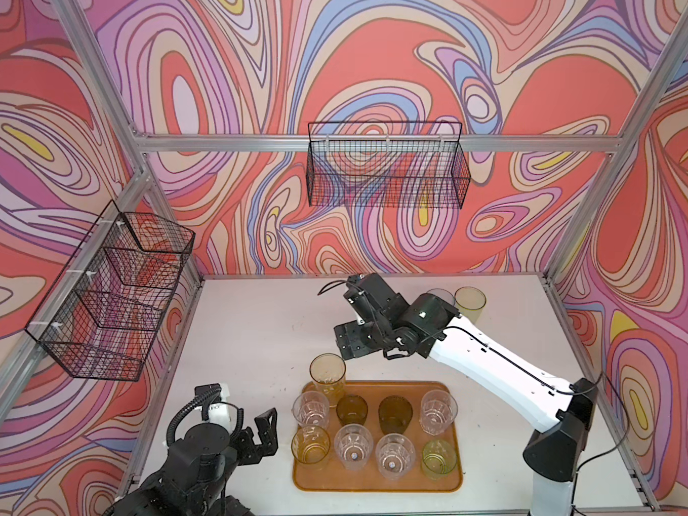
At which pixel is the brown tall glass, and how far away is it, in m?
(395, 412), 0.856 m
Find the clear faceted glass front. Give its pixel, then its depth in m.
(353, 443), 0.870 m
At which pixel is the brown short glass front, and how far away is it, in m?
(350, 408), 0.858 m
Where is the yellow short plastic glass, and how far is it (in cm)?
(310, 444), 87.0 cm
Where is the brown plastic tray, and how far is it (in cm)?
(392, 447), 82.3 cm
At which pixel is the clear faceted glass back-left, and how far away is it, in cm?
(312, 408), 91.2 cm
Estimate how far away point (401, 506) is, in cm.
80.1
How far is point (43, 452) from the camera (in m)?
0.663
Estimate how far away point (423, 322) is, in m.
0.515
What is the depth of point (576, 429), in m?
0.442
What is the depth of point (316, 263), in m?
1.237
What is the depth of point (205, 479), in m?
0.483
